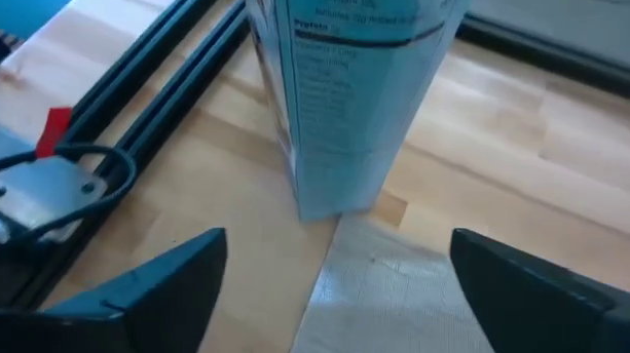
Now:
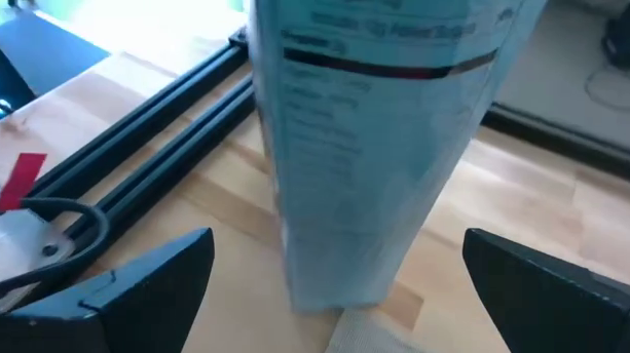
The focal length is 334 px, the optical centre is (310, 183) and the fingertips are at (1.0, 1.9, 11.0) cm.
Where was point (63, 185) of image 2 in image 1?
[78, 130]
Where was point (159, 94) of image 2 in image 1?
[147, 33]
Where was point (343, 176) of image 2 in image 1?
[340, 114]
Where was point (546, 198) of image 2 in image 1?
[516, 109]
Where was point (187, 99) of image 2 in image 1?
[175, 35]
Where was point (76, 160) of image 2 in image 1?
[85, 105]
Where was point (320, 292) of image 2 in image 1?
[323, 205]
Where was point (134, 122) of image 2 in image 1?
[129, 64]
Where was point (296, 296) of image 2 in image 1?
[303, 208]
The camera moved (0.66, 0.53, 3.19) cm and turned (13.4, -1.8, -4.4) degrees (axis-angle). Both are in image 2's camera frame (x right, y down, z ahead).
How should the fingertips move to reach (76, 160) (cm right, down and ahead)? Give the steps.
Match in image 1: (85, 105)
Lens distortion: small
With the camera's turn undone = (85, 105) rotated by (-13.4, 1.8, 4.4) degrees = (110, 170)
Parallax in x = 110 - 76 = 34 px
Pixels from centre = 110 - 310 = -200 px
Depth = (focal length * move right - pixels from centre * move ahead) / parallax = (334 * 0.66 - (-200) * 3.19) / 34 = (220.44 - (-638)) / 34 = 858.44 / 34 = 25.2 cm
Right of the camera ~ -17.9 cm
Down from the camera ~ -1.8 cm
Offset = (right, down, depth) - fingertips = (-17.9, -1.8, 25.2) - (1.0, 1.9, 11.0) = (-18.9, -3.7, 14.2) cm
Between the fingers? no
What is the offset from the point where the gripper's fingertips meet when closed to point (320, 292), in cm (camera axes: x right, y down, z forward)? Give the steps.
Match in image 1: (323, 205)
Lens distortion: small
With the camera's turn undone = (323, 205) rotated by (-13.4, 1.8, 4.4) degrees = (329, 288)
Parallax in x = 329 - 320 = 9 px, too small to triangulate
Estimated depth ~ 18.5 cm
Right of the camera = (x - centre x) * depth / focal length = (320 - 310) * 18.5 / 334 = 0.6 cm
Down from the camera = (y - centre y) * depth / focal length = (292 - 183) * 18.5 / 334 = 6.0 cm
Offset = (right, down, depth) - fingertips = (0.6, 6.0, 18.5) - (1.0, 1.9, 11.0) = (-0.4, 4.1, 7.5) cm
Between the fingers? no
